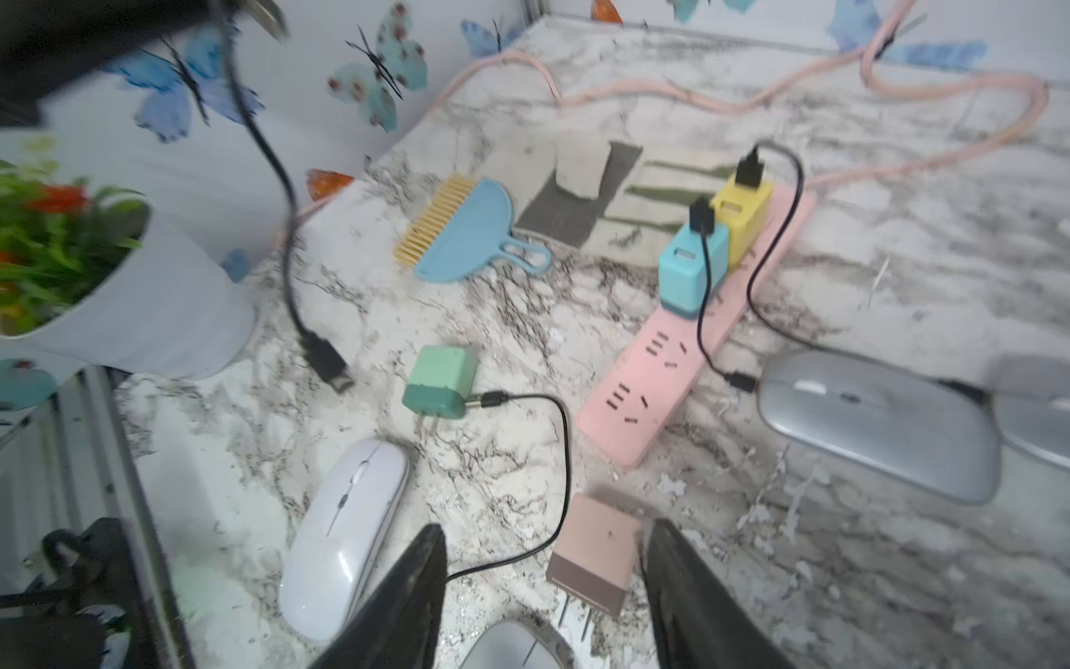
- the pink charger at (594, 550) - width (meters): 0.04
- the pink strip at (653, 394) → the pink charger at (594, 550) length (meters): 0.09
